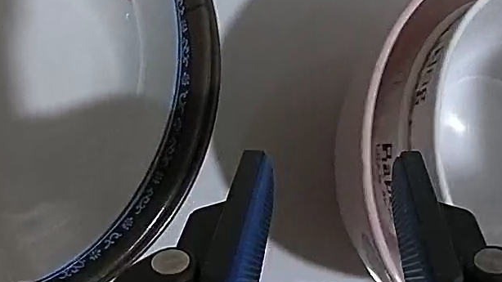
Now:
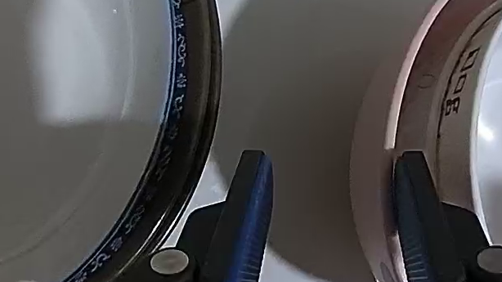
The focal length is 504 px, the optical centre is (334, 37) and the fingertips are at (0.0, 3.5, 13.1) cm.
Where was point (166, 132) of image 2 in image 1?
[171, 129]
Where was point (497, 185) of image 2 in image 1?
[463, 174]
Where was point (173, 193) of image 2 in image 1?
[174, 186]
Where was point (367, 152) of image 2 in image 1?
[349, 144]
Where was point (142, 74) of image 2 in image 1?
[150, 75]
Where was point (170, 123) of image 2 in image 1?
[175, 119]
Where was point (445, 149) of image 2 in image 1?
[414, 139]
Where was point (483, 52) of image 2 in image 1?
[445, 50]
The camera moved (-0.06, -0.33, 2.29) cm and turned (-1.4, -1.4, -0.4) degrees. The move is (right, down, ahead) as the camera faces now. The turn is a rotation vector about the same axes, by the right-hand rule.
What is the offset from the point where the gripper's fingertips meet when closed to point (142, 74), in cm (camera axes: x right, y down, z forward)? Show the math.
In image 1: (150, 75)
Lens distortion: noticeable, but triangulation still works here
With the camera's turn undone = (150, 75) rotated by (1.4, 1.4, 0.4) degrees = (164, 61)
Parallax in x = 164 - 142 = 22 px
Pixels from centre = 164 - 334 = -170 px
Depth = (focal length · move right - pixels from centre · move ahead) / parallax = (504 · (-0.06) - (-170) · 2.29) / 22 = (-30.24 - (-389.3)) / 22 = 359.06 / 22 = 16.3 cm
Right of the camera ≈ -6.5 cm
Down from the camera ≈ 1.3 cm
Offset = (right, down, depth) - fingertips = (-6.5, 1.3, 16.3) - (0.0, 3.5, 13.1) = (-6.5, -2.2, 3.2) cm
Is that point where the fingertips would close? no
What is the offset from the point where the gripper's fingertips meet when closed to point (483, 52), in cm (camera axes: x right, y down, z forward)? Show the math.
In image 1: (445, 50)
Lens distortion: too large to triangulate
Depth by eye ≈ 12.2 cm
Right of the camera = (x - centre x) · depth / focal length = (483 - 334) · 12.2 / 504 = 3.6 cm
Down from the camera = (y - centre y) · depth / focal length = (52 - 37) · 12.2 / 504 = 0.4 cm
Offset = (right, down, depth) - fingertips = (3.6, 0.4, 12.2) - (0.0, 3.5, 13.1) = (3.6, -3.1, -0.9) cm
Is that point where the fingertips would close? no
